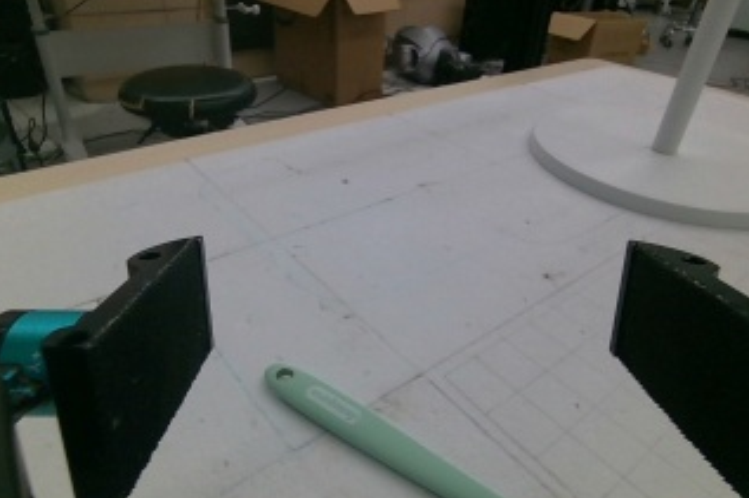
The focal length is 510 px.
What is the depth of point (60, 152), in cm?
171.5
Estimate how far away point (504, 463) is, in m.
0.18
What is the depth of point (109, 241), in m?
0.29
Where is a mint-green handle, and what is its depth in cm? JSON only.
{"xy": [339, 414], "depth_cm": 19.4}
